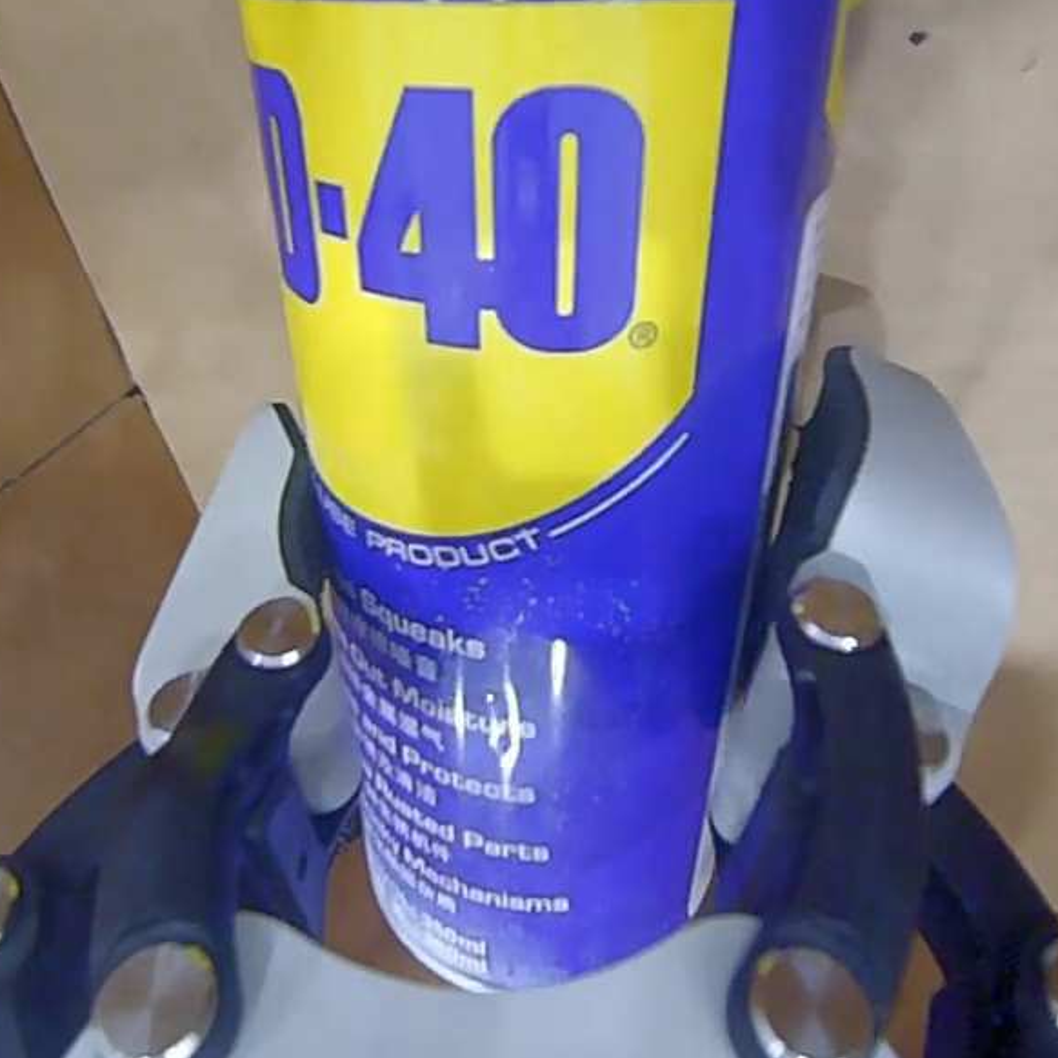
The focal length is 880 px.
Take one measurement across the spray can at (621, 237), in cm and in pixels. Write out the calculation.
Real span: about 4.9 cm
Edge pixels: (279, 237), (817, 237)
Span in pixels = 817 - 279 = 538 px
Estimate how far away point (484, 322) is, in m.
0.073
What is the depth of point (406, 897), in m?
0.118
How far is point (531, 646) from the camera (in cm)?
8.7
